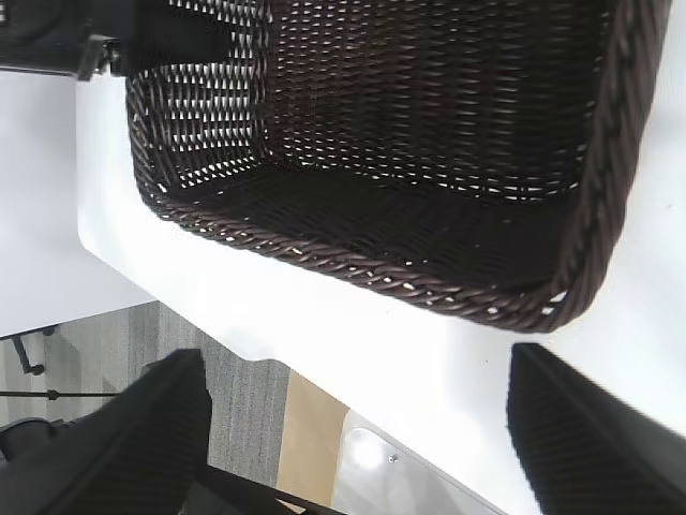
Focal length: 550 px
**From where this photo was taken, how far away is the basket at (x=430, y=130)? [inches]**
14.5 inches

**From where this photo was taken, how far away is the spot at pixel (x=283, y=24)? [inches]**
17.2 inches

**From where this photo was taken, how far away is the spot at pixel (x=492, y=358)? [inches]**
14.2 inches

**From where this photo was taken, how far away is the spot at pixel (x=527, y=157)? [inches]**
13.1 inches

